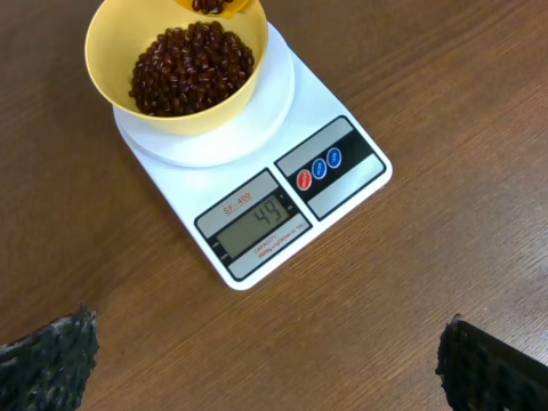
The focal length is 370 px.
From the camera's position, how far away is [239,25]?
0.273m

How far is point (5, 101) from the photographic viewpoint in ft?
1.081

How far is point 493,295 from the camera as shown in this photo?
26.9 cm

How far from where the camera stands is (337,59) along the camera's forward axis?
33.0cm

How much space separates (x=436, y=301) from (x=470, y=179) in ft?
0.335

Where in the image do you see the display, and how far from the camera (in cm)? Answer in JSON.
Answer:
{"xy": [255, 223], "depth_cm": 27.0}

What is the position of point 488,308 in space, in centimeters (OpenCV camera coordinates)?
(15.5, 7.5, 26.6)

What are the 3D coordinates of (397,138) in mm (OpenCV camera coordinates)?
(102, -55, 306)

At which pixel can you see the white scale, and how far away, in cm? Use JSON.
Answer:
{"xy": [365, 171], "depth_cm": 28.1}

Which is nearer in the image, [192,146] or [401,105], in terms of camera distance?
[192,146]

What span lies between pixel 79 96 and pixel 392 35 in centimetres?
28.7

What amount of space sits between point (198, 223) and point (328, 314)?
115 millimetres

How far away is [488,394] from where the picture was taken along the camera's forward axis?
0.262 feet

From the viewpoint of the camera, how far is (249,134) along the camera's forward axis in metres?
0.272

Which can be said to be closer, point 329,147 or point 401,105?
point 329,147

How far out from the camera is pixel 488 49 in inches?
12.94

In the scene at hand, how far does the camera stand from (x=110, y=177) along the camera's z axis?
30.4cm

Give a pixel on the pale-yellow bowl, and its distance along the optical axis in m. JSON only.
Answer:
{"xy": [113, 63], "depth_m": 0.259}

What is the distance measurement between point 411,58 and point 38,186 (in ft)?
1.110

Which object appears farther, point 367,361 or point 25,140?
point 25,140
